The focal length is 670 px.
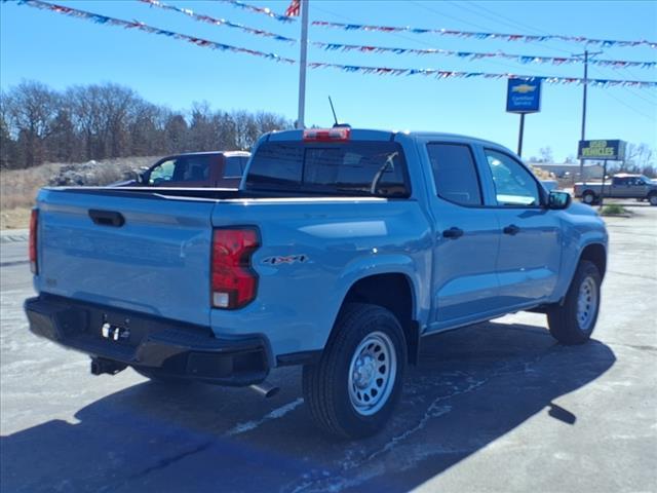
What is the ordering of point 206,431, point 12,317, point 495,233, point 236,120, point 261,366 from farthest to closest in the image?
point 236,120, point 12,317, point 495,233, point 206,431, point 261,366

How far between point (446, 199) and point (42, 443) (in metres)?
3.21

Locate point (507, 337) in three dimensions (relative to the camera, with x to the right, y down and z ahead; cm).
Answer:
(192, 97, 716)

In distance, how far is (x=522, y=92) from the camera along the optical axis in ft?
87.6

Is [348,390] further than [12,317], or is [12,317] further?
[12,317]

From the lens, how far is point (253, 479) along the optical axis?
3812 millimetres

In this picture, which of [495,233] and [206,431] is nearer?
[206,431]

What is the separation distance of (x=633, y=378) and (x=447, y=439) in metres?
2.29

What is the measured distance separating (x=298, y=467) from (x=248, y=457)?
0.34m

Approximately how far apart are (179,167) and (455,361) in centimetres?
1046

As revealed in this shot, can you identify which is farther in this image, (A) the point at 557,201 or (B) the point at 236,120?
(B) the point at 236,120

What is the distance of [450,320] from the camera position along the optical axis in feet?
16.6

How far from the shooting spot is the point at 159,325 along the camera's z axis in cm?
371

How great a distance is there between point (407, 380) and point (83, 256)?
2862 mm

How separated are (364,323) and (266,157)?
6.87ft

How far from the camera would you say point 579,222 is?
6.59 metres

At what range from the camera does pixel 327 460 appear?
4051 millimetres

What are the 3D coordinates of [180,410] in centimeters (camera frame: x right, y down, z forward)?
(-109, 120, 490)

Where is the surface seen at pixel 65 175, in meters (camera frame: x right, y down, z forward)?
(-19.36, -5.25, 49.22)

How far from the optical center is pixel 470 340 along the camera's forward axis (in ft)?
23.0

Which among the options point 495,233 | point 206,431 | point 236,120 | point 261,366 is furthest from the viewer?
point 236,120

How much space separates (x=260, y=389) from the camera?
3.83 meters

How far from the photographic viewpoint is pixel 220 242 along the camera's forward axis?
342 centimetres
